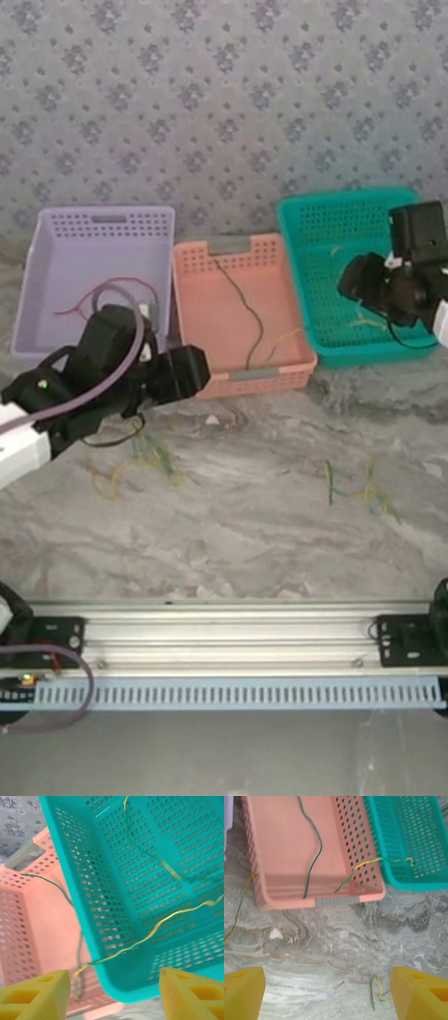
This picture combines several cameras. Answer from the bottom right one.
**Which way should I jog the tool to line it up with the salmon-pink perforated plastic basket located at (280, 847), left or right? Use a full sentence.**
To line up with the salmon-pink perforated plastic basket located at (280, 847), the gripper must shift left.

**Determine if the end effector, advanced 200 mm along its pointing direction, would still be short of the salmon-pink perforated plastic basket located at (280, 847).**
yes

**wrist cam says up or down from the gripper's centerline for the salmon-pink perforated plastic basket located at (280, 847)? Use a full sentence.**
Per the wrist feed, pointing the jaws at the salmon-pink perforated plastic basket located at (280, 847) needs a move up.

